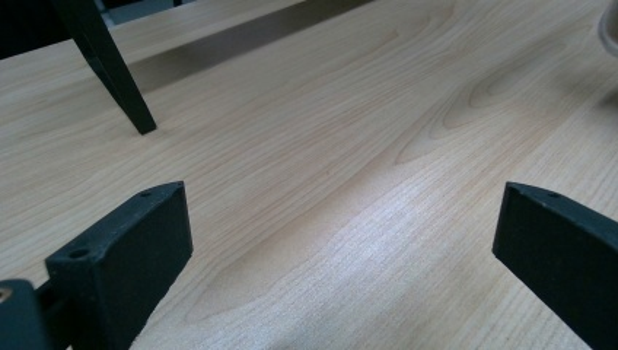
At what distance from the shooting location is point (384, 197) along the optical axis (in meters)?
0.131

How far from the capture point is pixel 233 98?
8.02 inches

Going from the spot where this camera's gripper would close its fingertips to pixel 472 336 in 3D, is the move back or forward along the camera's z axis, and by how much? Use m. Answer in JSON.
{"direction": "back", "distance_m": 0.023}

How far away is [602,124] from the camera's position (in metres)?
0.151

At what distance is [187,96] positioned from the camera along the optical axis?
8.31 inches

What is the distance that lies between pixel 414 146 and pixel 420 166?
1.5 cm

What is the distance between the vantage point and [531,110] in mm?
165

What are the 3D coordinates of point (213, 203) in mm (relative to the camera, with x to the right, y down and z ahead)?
(-41, 13, 138)

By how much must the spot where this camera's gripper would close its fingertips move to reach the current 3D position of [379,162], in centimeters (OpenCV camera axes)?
(2.3, -1.2, 3.4)

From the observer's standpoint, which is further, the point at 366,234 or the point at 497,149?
the point at 497,149

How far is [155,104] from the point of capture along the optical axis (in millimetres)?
209

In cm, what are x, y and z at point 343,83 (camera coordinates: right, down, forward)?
(2.3, -5.9, 20.4)

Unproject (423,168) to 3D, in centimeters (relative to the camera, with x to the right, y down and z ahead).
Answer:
(5.2, -0.3, 14.1)

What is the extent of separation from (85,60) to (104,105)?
10.4 cm

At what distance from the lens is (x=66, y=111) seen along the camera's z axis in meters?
0.214

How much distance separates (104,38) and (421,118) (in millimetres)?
163

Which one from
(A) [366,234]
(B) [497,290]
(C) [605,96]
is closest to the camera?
(B) [497,290]

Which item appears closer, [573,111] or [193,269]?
[193,269]

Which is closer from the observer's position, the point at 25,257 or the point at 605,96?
the point at 25,257

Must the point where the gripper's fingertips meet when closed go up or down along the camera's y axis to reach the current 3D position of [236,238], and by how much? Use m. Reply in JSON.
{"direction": "down", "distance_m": 0.018}

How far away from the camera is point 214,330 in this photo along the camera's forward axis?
9.8 centimetres

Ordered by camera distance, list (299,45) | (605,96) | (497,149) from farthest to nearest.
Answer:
(299,45) → (605,96) → (497,149)

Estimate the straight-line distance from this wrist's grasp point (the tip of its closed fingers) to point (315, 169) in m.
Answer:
0.036

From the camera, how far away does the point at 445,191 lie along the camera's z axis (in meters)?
0.130

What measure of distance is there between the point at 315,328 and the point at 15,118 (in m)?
0.247

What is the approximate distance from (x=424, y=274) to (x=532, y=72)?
16.4 cm

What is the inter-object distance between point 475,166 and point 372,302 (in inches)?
3.12
